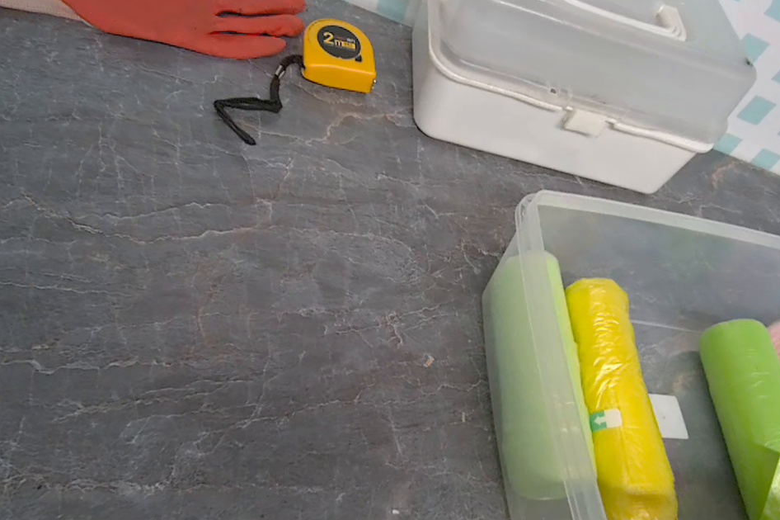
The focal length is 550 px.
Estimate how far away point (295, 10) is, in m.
0.470
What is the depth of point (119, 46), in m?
0.403
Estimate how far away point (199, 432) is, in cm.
28.8
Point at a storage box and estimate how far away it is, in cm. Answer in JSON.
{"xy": [578, 54], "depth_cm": 40.7}
